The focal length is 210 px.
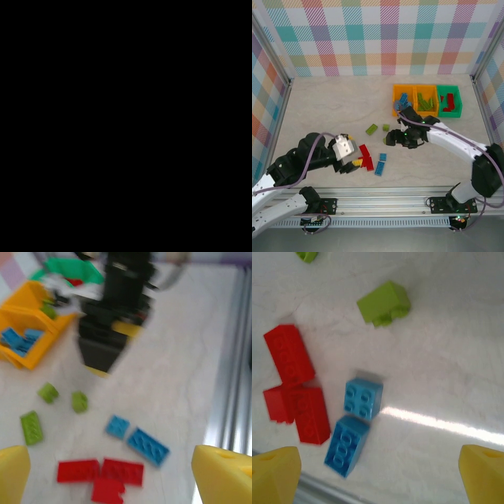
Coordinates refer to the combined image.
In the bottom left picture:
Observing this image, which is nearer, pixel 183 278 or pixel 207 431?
pixel 207 431

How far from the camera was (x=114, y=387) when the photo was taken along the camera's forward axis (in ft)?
1.385

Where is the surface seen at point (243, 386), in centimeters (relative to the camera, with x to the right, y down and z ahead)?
(21.4, 1.6, 39.4)

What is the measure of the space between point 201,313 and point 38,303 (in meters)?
0.469

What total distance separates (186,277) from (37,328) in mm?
441

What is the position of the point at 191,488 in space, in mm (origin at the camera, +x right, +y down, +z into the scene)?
(95, 161, 308)

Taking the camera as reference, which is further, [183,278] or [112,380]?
[183,278]

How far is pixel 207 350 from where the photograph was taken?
0.449m

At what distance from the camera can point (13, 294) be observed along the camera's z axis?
1.758 ft

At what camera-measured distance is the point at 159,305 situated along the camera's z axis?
0.551 metres

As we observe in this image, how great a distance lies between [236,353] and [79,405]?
34.1 centimetres

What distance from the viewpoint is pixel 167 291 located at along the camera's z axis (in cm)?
58.1

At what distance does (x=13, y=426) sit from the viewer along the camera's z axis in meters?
0.395

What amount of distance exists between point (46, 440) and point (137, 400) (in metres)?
0.187

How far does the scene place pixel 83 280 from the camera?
0.638 meters

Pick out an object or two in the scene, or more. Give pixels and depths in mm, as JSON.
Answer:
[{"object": "red legos", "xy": [104, 471], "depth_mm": 312}]

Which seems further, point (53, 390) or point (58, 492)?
point (53, 390)

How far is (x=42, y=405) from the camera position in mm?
416
